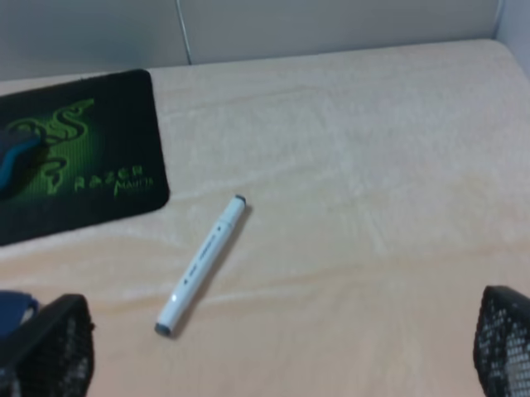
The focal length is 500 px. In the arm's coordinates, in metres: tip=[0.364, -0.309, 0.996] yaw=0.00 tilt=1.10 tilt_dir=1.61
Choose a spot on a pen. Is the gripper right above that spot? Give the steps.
Pen: pixel (183, 294)
Going straight down, the gripper lands: below the image
Offset right in the image ≈ -0.091 m
Offset up in the image ≈ 0.157 m
Image right, in the arm's axes = (cos(yaw), sin(yaw)) = (cos(0.00), sin(0.00)) = (1.000, 0.000)
Image up, in the arm's axes = (-sin(yaw), cos(yaw)) = (0.000, 1.000)
Move = offset right × image right + offset up × image up = -0.091 × (1.000, 0.000) + 0.157 × (0.000, 1.000) = (-0.091, 0.157) m
Target = tip + move = (0.364, -0.309) + (-0.091, 0.157) = (0.273, -0.152) m
Distance to move = √((-0.091)² + 0.157²) = 0.181 m
Lined up (within 0.02 m)? 0.181 ≥ 0.02, so no
